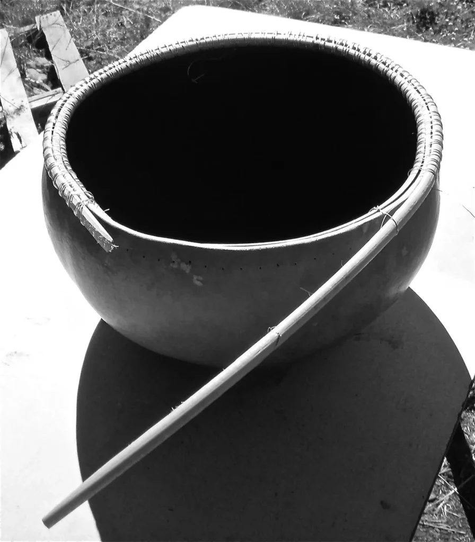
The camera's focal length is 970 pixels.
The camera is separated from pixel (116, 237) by 35 inches.
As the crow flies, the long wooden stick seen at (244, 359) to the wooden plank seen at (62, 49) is 52 inches.
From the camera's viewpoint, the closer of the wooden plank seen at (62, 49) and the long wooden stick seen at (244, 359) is the long wooden stick.
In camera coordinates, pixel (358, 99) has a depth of 44 inches.
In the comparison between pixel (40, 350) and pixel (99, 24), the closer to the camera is pixel (40, 350).
